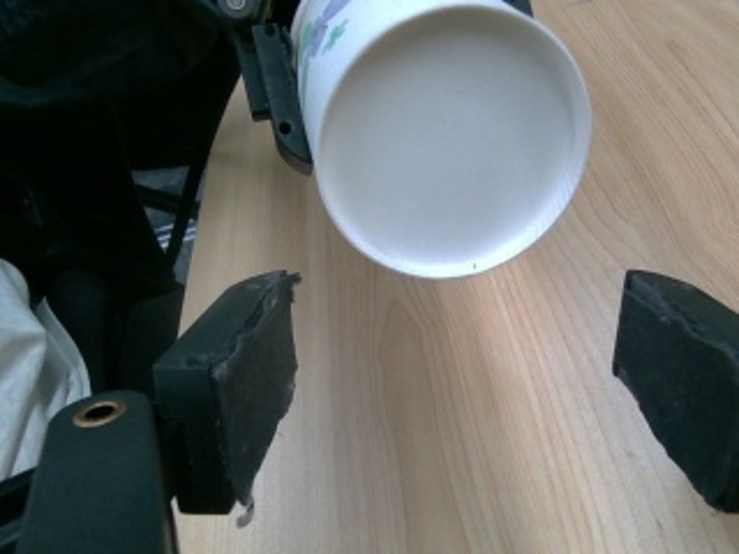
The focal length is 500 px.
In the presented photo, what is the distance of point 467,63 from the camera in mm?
89

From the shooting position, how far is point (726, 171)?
0.824 feet

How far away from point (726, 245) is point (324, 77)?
0.224m

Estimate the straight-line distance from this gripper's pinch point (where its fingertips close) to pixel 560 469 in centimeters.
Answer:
11.9

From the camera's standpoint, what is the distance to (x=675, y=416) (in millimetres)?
76

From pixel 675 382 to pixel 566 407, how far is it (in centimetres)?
13.7

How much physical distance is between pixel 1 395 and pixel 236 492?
24.1cm

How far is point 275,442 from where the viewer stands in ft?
0.771

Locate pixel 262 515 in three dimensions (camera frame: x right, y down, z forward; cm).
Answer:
(-4.5, 10.1, 21.6)

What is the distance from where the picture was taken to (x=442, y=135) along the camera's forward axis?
0.096 m

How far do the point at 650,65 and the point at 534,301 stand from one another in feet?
0.679

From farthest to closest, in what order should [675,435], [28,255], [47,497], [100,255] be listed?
[100,255], [28,255], [675,435], [47,497]

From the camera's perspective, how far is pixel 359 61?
0.285 feet

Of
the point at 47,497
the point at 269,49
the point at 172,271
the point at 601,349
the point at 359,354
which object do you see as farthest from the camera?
the point at 172,271

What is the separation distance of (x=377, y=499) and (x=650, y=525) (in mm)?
103

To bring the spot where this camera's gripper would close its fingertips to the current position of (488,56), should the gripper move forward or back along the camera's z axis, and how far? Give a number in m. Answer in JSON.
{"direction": "back", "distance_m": 0.023}

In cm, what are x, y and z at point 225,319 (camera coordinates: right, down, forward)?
(-2.3, 0.7, 8.2)

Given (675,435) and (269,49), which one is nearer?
(675,435)

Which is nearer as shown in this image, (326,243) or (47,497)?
(47,497)

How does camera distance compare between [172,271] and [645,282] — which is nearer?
[645,282]

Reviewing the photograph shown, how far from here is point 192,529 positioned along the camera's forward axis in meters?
0.222

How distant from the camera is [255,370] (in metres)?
0.080

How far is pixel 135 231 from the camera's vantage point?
16.54 inches

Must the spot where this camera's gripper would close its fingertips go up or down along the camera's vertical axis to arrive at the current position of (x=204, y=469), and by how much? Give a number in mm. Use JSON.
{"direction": "down", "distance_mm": 20}

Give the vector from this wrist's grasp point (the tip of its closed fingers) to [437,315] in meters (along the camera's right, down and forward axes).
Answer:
(0.015, 0.013, 0.139)

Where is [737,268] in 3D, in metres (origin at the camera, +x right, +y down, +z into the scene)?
(0.171, -0.004, 0.217)

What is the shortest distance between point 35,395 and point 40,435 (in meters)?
0.021
